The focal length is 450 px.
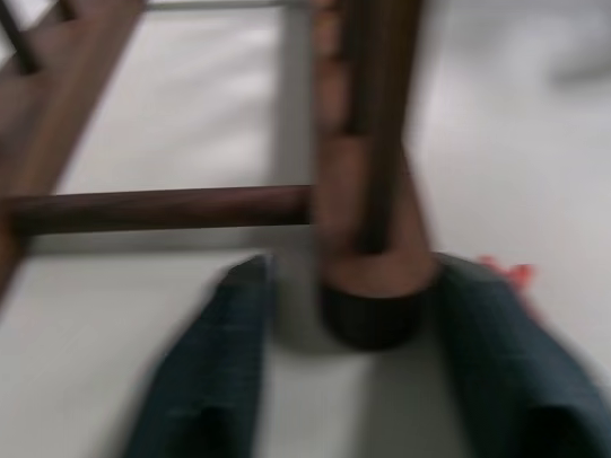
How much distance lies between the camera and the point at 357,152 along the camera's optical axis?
111mm

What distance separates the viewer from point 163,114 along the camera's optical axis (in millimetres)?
150

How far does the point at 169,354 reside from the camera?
0.257 ft

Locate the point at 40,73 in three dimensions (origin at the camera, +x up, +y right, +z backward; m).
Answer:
(0.052, -0.089, -0.150)

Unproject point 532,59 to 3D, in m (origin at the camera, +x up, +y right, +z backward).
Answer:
(0.065, 0.086, -0.168)

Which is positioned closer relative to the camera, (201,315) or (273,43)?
(201,315)

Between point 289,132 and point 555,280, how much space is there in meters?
0.09

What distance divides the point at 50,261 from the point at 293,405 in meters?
0.07

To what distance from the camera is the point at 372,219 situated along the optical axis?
86 mm

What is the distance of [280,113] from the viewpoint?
149mm

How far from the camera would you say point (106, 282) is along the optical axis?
0.10 metres

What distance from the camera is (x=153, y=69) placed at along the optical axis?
172 mm

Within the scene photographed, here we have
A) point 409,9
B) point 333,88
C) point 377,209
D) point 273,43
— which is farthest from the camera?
point 273,43

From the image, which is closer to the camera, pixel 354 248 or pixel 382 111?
pixel 382 111

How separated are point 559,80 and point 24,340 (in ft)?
0.59

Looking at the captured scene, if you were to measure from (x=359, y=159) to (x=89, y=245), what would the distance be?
0.07 m

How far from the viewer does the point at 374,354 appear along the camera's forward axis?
0.09m

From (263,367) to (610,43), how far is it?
0.604 ft

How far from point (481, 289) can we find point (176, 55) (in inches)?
5.95

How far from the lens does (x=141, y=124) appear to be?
0.15 m

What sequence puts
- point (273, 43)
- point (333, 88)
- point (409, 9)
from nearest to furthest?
1. point (409, 9)
2. point (333, 88)
3. point (273, 43)

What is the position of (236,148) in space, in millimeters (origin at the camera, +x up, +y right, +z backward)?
(25, -21, -137)

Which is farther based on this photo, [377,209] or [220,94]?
[220,94]
